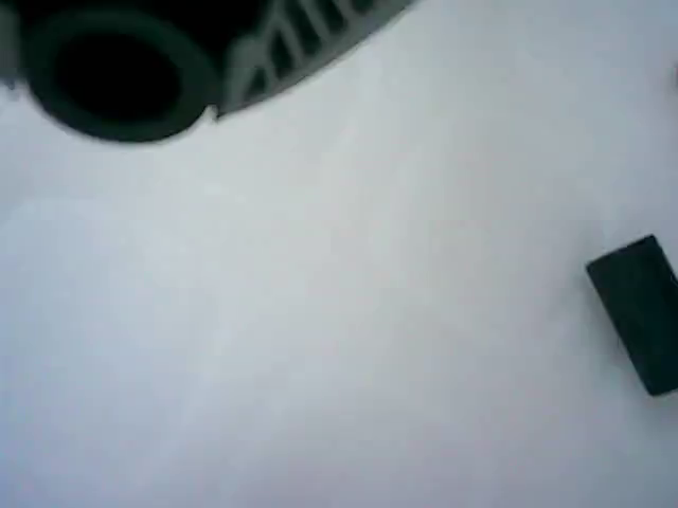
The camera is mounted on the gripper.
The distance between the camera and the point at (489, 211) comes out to 239 millimetres.
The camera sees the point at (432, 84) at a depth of 229 millimetres.
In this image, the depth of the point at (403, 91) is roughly 230 millimetres.
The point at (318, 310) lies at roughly 252 millimetres from the camera.
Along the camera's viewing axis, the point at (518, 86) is 228 millimetres out.
